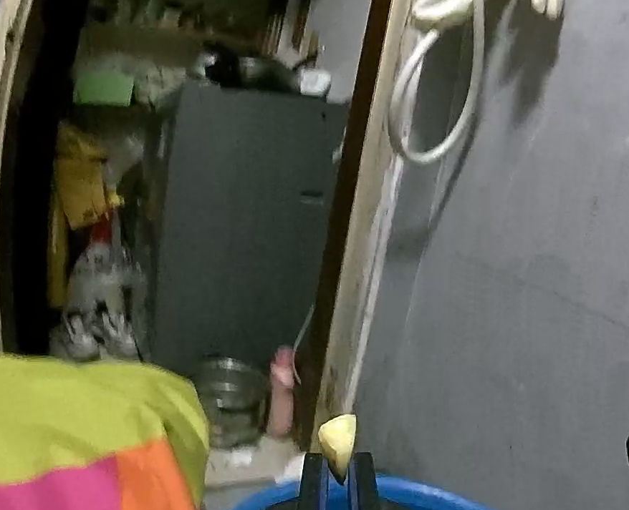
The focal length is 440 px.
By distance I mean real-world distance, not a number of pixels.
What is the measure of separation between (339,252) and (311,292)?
0.361 m

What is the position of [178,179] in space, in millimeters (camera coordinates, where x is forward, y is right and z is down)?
(1030, -327, -195)

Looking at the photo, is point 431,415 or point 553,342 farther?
point 431,415

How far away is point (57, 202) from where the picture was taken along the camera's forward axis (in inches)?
54.30

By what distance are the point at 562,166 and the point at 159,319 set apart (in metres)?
0.965

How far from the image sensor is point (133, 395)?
22.9 cm

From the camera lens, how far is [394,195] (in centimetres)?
85.1

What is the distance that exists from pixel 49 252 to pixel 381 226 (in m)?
1.177

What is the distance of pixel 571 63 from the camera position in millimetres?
580

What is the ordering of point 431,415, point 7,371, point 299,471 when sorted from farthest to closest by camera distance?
point 299,471
point 431,415
point 7,371

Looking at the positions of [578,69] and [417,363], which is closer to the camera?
[578,69]

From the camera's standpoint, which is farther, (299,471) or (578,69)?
(299,471)

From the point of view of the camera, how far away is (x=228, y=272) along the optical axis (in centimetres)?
113.9

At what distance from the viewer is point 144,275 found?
1283mm

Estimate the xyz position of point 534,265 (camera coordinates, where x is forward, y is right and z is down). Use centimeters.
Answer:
(63.5, 34.6, 0.4)

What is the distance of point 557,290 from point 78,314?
147.7 cm

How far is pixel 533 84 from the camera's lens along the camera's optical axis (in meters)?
0.656

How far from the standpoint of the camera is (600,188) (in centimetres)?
53.4

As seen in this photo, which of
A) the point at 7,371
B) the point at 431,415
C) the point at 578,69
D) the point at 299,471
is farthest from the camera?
the point at 299,471

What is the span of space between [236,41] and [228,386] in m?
1.568

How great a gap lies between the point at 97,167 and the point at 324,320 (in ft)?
3.630

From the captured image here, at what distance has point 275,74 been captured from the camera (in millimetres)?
1282

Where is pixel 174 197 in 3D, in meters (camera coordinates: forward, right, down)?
(1.035, -0.338, -0.150)
